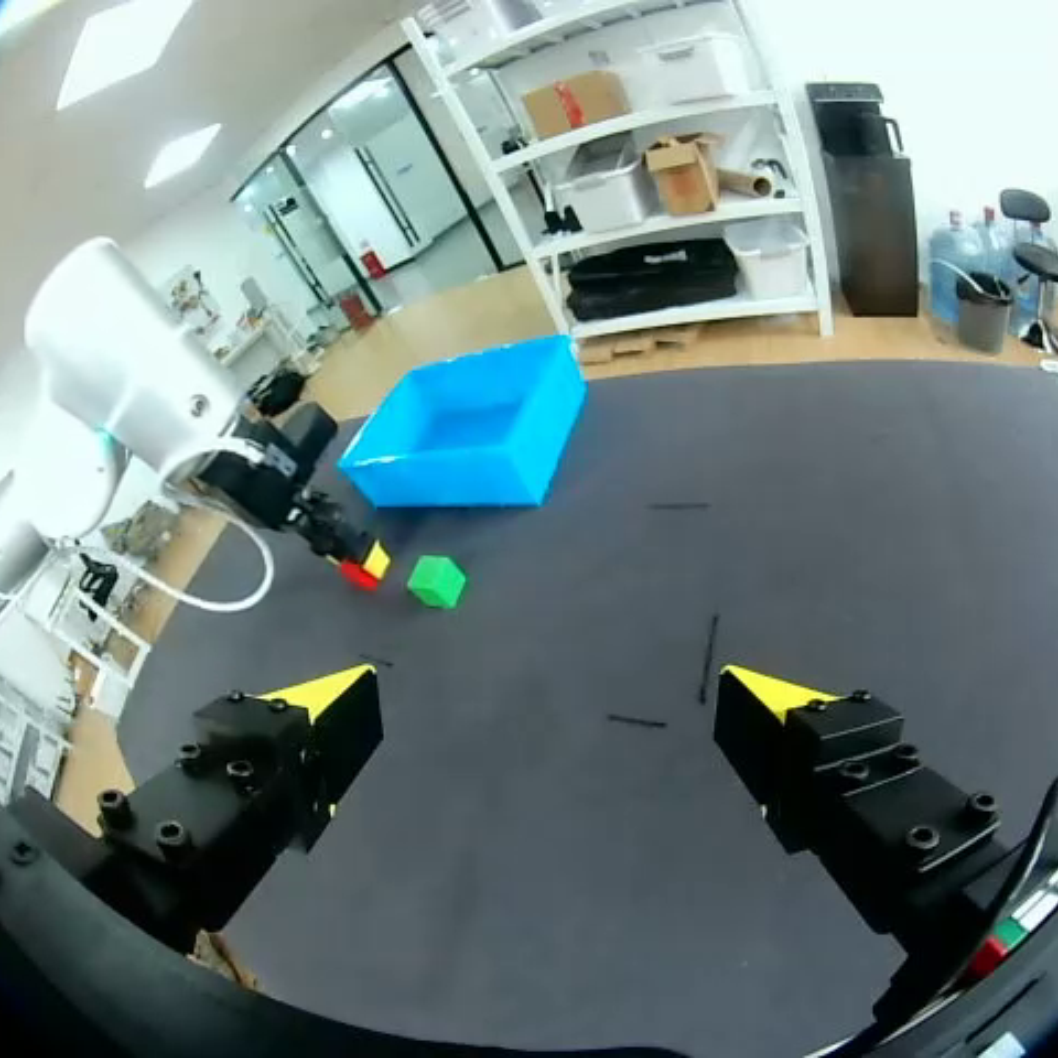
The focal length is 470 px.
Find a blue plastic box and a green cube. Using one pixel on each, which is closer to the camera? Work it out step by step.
Blue plastic box: at (472, 428), depth ~ 52.9 cm
Green cube: at (439, 583), depth ~ 35.2 cm
Comparison: 35.2 < 52.9
Closer to the camera: green cube
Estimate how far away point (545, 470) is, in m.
0.405
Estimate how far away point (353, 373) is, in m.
3.169
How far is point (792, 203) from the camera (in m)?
1.194
